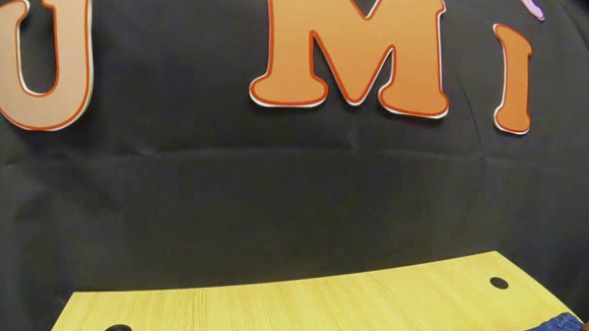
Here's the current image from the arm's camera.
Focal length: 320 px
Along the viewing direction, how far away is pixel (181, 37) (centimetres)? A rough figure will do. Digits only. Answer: 43
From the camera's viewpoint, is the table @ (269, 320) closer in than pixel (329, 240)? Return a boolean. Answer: true
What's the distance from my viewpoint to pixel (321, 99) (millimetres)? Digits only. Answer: 504
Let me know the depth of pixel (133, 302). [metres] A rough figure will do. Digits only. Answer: 0.52
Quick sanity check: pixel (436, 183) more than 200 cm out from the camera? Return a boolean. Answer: false
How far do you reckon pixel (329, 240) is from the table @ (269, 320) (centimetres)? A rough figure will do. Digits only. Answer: 22
